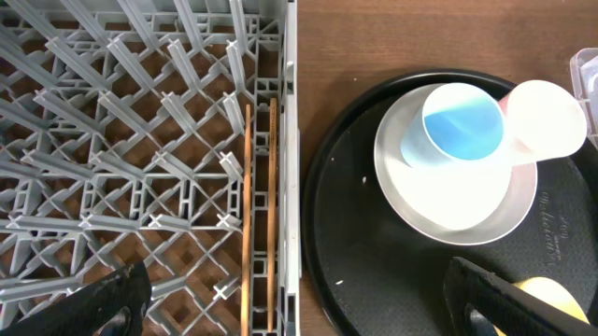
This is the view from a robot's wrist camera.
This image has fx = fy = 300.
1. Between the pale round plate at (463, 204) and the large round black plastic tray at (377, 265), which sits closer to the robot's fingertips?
the large round black plastic tray
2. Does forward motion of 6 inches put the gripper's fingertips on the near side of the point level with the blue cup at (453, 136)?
yes
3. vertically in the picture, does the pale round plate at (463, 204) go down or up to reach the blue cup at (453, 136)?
up
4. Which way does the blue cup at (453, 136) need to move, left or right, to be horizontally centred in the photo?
left
